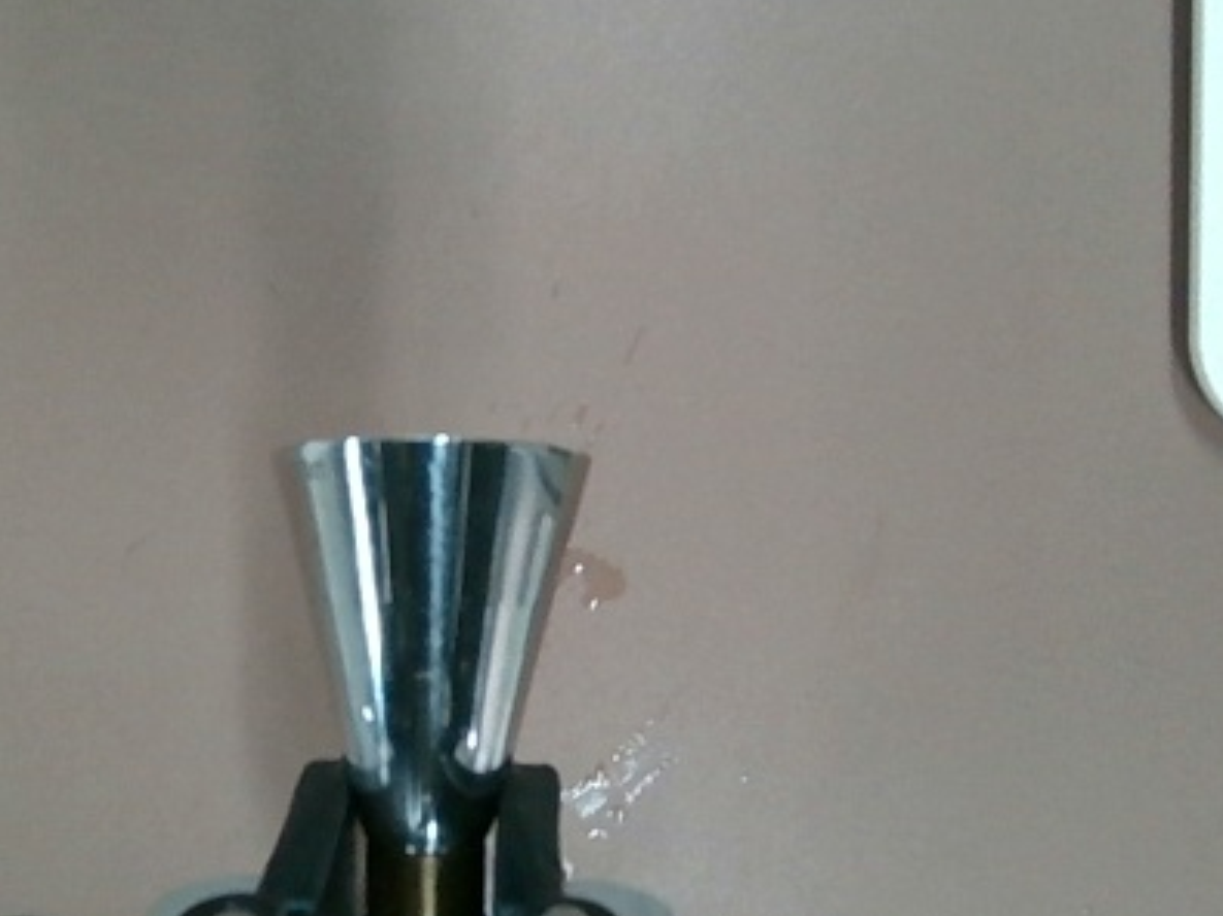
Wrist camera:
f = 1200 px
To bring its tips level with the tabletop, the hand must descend 20.7 cm.
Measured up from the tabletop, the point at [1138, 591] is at 0.0 cm.
